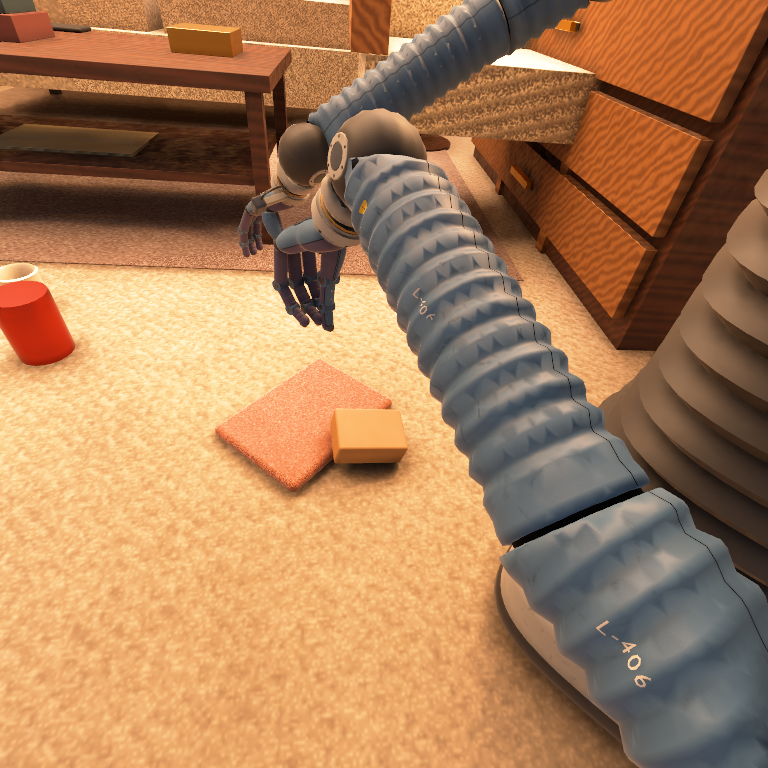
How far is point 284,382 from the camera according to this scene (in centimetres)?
95.6

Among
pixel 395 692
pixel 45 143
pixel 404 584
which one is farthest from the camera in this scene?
pixel 45 143

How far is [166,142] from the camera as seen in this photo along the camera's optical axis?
5.099 feet

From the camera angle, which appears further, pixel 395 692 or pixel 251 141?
pixel 251 141

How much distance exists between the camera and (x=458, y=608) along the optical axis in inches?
25.85

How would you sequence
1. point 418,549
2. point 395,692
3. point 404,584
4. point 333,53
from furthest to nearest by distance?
point 333,53 → point 418,549 → point 404,584 → point 395,692

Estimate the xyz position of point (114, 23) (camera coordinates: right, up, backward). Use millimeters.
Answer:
(-1249, 1670, -2052)

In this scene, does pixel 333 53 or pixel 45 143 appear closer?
pixel 45 143

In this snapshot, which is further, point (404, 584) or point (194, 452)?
point (194, 452)

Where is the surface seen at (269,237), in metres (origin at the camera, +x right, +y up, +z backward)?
(-0.377, 0.482, -1.458)

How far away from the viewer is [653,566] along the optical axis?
0.623 feet

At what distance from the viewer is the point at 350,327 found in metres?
1.170

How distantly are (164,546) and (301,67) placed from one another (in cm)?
231.2

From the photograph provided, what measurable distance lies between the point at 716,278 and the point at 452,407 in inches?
10.82

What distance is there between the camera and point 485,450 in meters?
0.247

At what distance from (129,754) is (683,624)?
621 millimetres

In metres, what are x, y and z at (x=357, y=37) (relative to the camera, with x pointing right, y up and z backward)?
(-0.069, 0.900, -1.150)

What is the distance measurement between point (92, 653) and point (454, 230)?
2.246 feet

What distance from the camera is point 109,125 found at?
165.6 cm

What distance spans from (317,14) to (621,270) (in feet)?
6.437

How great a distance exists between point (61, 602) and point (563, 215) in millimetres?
1543

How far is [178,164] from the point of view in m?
1.393

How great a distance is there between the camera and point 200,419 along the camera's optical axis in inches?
35.11
